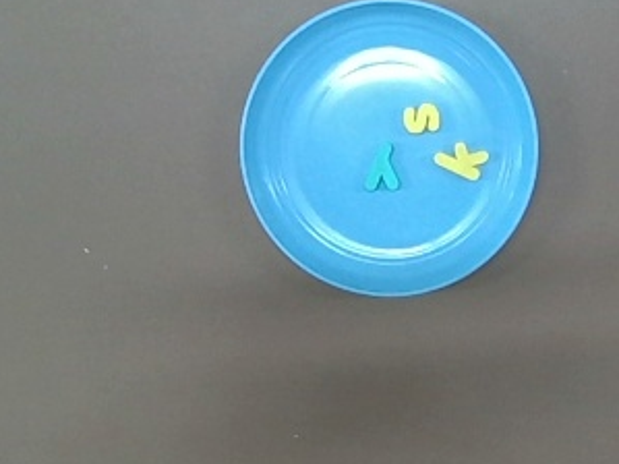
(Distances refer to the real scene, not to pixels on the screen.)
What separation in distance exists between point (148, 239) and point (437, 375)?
0.228 metres

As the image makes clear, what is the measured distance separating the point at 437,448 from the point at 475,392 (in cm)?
5.0

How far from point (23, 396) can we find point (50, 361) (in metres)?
0.035

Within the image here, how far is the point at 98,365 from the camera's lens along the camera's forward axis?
0.605 m

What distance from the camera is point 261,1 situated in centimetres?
54.6

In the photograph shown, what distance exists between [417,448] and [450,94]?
0.842 ft

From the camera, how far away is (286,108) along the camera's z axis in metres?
0.543

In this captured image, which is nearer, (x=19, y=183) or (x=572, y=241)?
(x=572, y=241)

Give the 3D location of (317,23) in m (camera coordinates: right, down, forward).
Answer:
(0.006, -0.135, 0.521)

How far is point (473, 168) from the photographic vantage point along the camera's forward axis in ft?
1.754

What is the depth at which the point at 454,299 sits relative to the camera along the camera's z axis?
563 mm

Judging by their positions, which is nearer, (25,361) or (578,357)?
(578,357)

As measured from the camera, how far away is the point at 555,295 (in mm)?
553

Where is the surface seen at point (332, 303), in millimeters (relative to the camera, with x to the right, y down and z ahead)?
(17, 51, 575)

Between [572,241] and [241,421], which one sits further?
[241,421]

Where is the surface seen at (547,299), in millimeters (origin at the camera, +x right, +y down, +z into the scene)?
(168, 48, 554)

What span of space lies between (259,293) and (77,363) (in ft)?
0.478

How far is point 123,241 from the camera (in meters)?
0.587

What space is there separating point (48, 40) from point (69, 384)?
24.7cm

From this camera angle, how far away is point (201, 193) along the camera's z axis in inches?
22.58

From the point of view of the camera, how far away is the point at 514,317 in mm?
559
